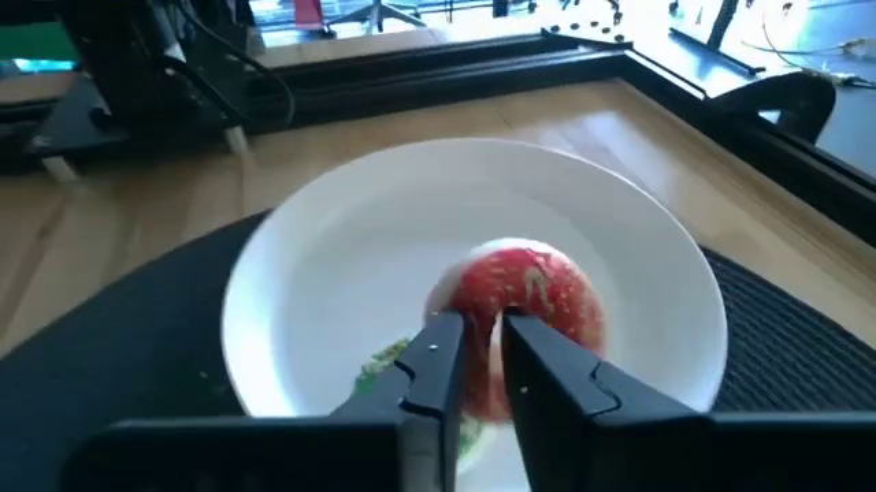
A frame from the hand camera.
Which way is the red donut @ [524, 304] from the fingertips, left or right, and how far? Measure in centimeters.
Answer:
right 0.9
Quick one: in the hand's frame, is the red donut @ [524, 304] up or down from the tool line, and how far? Measure in centimeters.
Answer:
up 0.7
What depth does the camera see the red donut @ [524, 304] at? Measure in centimeters.
Answer:
10.4
